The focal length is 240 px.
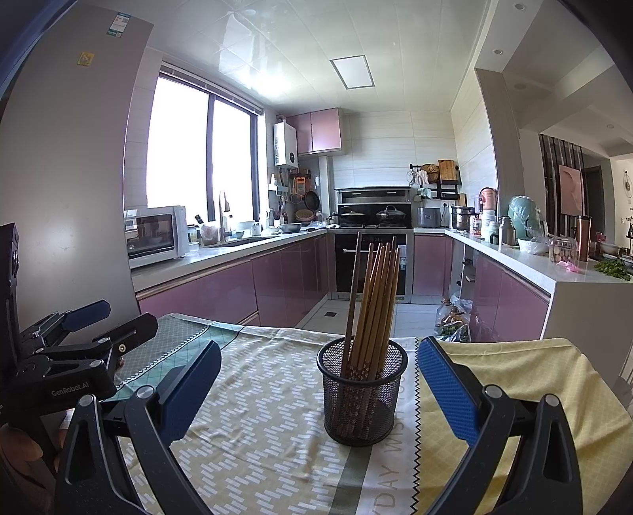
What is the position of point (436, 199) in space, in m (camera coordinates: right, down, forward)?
(1.410, -0.884, 2.537)

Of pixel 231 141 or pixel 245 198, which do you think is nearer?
pixel 231 141

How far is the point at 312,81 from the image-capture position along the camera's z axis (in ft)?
5.92

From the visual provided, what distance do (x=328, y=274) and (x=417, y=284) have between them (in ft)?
3.17

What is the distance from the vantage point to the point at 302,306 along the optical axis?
2082mm

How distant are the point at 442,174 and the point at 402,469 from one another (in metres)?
2.98

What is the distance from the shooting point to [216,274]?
105.3 cm

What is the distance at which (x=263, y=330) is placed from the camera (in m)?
0.48

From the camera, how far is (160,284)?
0.75m

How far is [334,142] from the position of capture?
2.57 meters

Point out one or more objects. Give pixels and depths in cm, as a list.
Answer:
- holder (362, 395): 19.4 cm

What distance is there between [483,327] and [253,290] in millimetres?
1279

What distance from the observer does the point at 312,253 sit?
2.32 meters

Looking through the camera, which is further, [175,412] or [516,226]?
[516,226]

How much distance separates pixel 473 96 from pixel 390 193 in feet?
5.02

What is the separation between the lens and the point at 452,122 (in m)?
2.24

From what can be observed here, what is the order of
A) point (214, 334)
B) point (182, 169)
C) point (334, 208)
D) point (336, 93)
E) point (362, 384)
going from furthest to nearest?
point (334, 208) > point (336, 93) > point (182, 169) > point (214, 334) > point (362, 384)

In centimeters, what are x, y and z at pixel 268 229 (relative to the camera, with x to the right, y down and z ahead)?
(-49.0, -44.7, 237.4)
